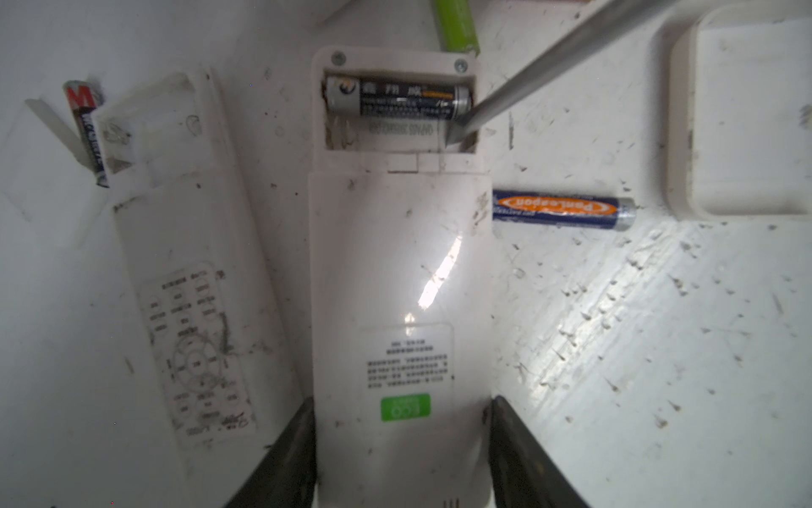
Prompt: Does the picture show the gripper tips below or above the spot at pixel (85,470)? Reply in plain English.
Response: In the picture, the gripper tips are above the spot at pixel (85,470).

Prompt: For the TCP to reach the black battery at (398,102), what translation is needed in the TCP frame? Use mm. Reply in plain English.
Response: Approximately 1 mm left, 86 mm up and 29 mm forward.

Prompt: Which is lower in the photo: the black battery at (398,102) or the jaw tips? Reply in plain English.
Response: In the photo, the jaw tips appear lower than the black battery at (398,102).

